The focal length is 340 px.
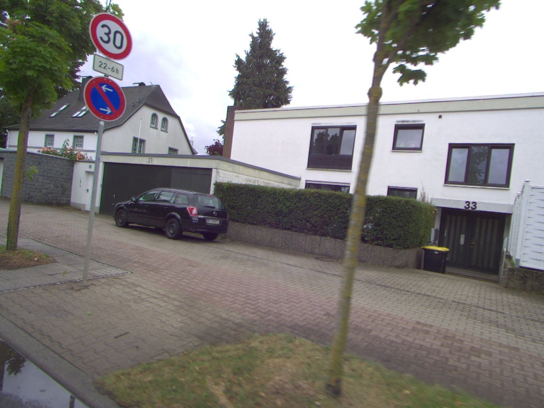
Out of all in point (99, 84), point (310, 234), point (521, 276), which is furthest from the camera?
point (310, 234)

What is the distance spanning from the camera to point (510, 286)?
729 centimetres

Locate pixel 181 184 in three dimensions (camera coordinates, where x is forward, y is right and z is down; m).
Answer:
(14.02, -3.68, -0.76)

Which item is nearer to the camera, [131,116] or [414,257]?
[414,257]

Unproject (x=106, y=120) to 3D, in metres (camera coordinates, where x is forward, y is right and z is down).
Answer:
(5.04, -2.37, -1.15)

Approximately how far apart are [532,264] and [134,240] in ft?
32.3

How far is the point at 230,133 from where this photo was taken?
2093 cm

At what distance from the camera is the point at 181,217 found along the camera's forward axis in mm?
9986

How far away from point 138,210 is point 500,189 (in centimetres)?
1331

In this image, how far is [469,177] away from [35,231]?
1495 cm

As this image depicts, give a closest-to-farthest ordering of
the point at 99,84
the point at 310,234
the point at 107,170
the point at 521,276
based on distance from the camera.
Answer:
1. the point at 99,84
2. the point at 521,276
3. the point at 310,234
4. the point at 107,170

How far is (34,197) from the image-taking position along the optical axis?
1740 cm

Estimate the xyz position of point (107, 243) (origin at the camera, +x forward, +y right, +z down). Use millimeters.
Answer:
(8502, -4002, 933)

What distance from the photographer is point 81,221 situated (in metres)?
12.1

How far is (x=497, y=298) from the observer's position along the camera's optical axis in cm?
640

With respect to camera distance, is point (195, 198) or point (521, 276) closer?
point (521, 276)

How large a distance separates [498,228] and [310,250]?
7943mm

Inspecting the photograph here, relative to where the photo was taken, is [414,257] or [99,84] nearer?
[99,84]

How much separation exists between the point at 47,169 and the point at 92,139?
1083 centimetres

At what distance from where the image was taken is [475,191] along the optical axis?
13.1 meters

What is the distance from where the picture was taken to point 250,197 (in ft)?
38.3

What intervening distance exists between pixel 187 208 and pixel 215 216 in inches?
33.5

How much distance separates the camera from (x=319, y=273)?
7.27 meters
